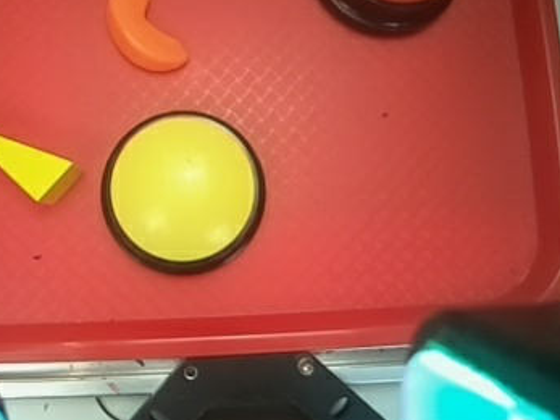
Can you tell how much farther the camera is from the red tray located at 396,231 than from the yellow button located at 184,193? Round it. Answer: Approx. 5 centimeters
I need the actual distance from the orange half-moon slice located at 142,25 to pixel 541,33, not the on-screen one. Round it. Answer: Approx. 23 centimeters
What is the depth value of pixel 252,380? Round it. Answer: Approx. 27 centimeters
